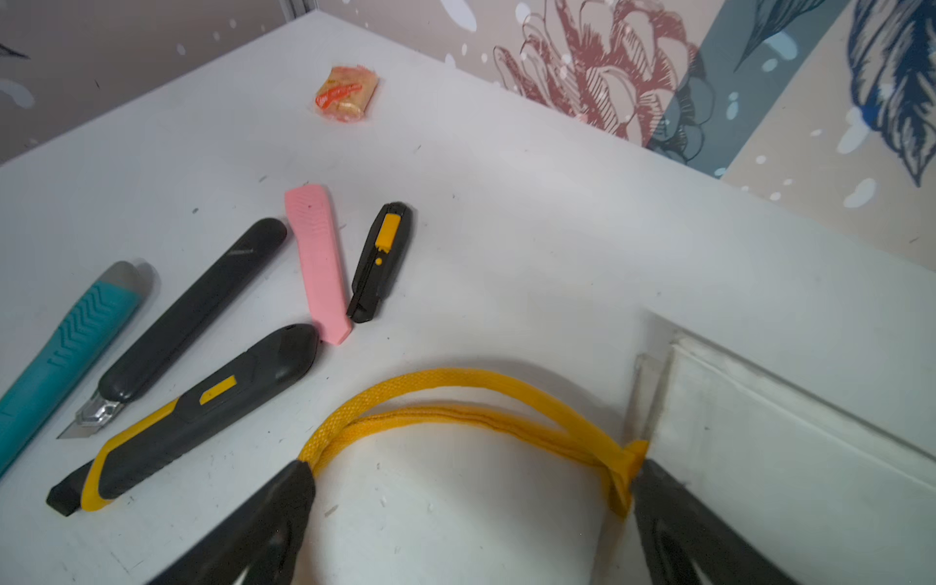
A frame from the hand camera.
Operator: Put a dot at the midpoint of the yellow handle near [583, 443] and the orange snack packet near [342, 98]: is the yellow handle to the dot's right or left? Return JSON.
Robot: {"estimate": "right"}
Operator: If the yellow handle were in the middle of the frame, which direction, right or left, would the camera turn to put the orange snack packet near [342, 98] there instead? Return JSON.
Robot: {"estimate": "left"}
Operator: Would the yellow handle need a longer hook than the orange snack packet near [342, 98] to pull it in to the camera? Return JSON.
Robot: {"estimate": "no"}
